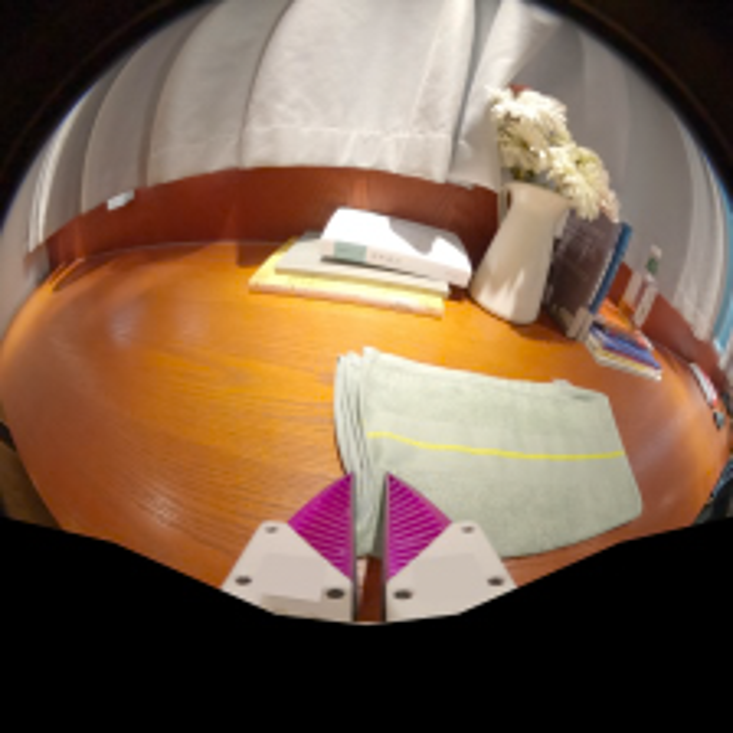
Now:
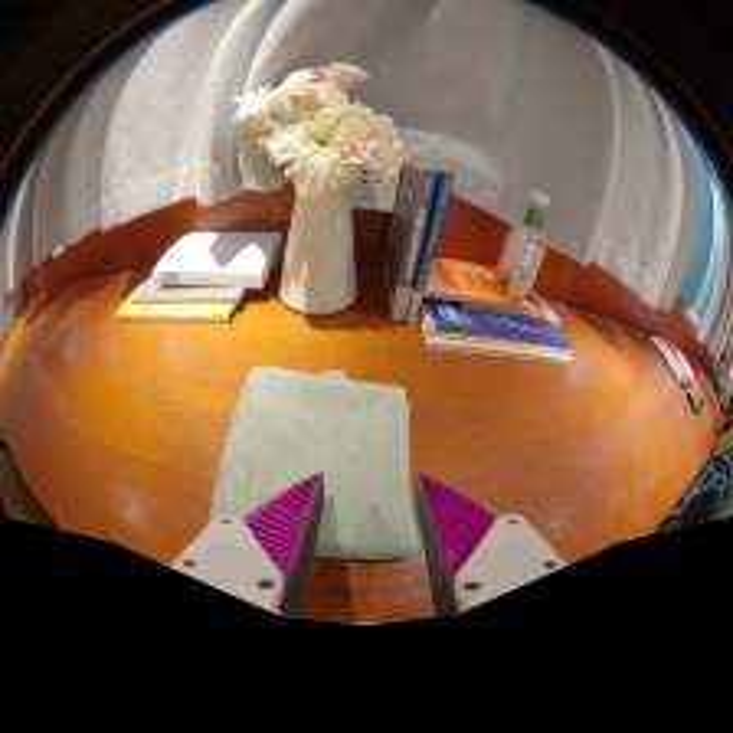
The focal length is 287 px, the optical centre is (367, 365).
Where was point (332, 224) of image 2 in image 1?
[547, 242]
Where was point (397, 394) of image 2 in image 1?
[606, 399]
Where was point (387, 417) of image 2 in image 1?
[607, 417]
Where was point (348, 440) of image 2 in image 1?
[598, 436]
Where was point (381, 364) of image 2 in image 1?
[582, 375]
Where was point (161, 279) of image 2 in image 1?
[334, 250]
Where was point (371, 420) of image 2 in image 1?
[601, 420]
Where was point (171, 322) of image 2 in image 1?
[357, 305]
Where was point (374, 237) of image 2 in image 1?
hidden
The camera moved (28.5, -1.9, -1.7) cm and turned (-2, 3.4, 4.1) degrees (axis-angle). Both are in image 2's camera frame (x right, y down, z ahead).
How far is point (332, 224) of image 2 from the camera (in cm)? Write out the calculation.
Same point in image 1: (547, 242)
Lens distortion: too large to triangulate
Depth ≈ 36.2 cm
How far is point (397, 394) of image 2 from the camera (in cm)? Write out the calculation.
Same point in image 1: (606, 399)
Lens distortion: too large to triangulate
Depth ≈ 33.0 cm
